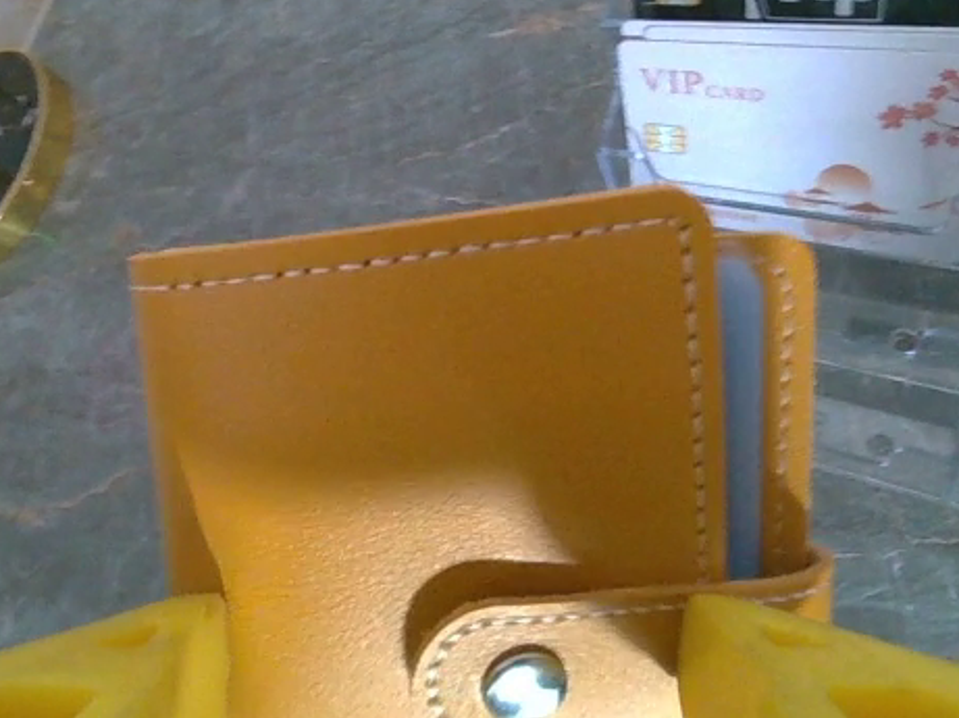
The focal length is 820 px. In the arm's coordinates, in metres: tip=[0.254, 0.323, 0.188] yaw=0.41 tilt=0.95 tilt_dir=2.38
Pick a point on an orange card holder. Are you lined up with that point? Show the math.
Orange card holder: at (427, 419)
Where the gripper would land if lowered straight down: (458, 634)
Gap right in the image ≈ 0.004 m
Gap up in the image ≈ 0.021 m
Image right, in the arm's axes = (cos(yaw), sin(yaw)) = (cos(0.41), sin(0.41)) = (0.917, 0.399)
Image up, in the arm's axes = (-sin(yaw), cos(yaw)) = (-0.399, 0.917)
Move = gap right · image right + gap up · image up = 0.004 · (0.917, 0.399) + 0.021 · (-0.399, 0.917) = (-0.005, 0.021) m
Target = tip + move = (0.254, 0.323) + (-0.005, 0.021) = (0.249, 0.344) m
Length of the move = √((-0.005)² + 0.021²) = 0.022 m
Lined up (within 0.02 m)? 0.022 ≥ 0.02, so no
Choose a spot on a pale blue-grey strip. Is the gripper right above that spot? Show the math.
Pale blue-grey strip: at (739, 398)
Where the gripper would land if lowered straight down: (458, 634)
Gap right in the image ≈ 0.034 m
Gap up in the image ≈ 0.025 m
Image right, in the arm's axes = (cos(yaw), sin(yaw)) = (cos(0.41), sin(0.41)) = (0.917, 0.399)
Image up, in the arm's axes = (-sin(yaw), cos(yaw)) = (-0.399, 0.917)
Move = gap right · image right + gap up · image up = 0.034 · (0.917, 0.399) + 0.025 · (-0.399, 0.917) = (0.021, 0.036) m
Target = tip + move = (0.254, 0.323) + (0.021, 0.036) = (0.275, 0.359) m
Length of the move = √(0.021² + 0.036²) = 0.042 m
Lined up (within 0.02 m)? 0.042 ≥ 0.02, so no
